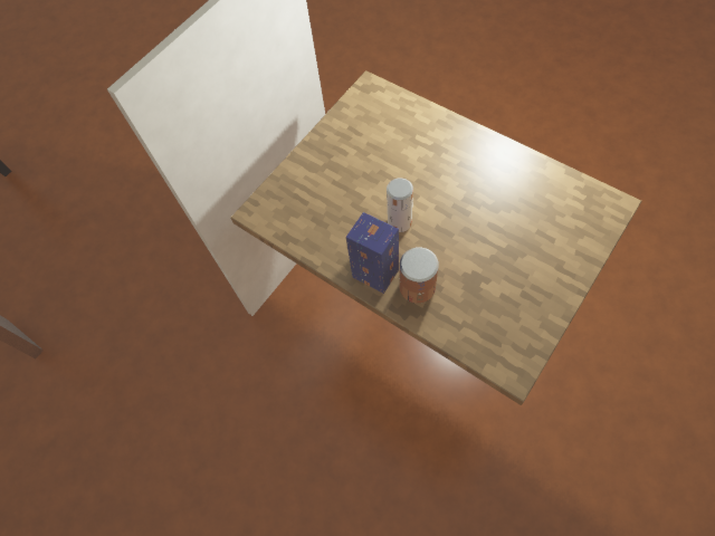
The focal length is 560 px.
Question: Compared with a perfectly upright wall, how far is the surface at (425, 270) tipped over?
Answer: About 89°

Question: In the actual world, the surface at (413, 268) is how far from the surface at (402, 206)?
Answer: About 143 millimeters

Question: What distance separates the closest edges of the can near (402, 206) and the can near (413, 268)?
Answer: About 97 millimeters

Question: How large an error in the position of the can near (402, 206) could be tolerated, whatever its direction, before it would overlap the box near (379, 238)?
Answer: About 76 millimeters

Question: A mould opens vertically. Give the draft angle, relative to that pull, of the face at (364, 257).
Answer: About 0°

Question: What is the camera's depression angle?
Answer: About 63°

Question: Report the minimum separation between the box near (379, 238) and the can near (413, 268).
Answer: About 16 millimeters

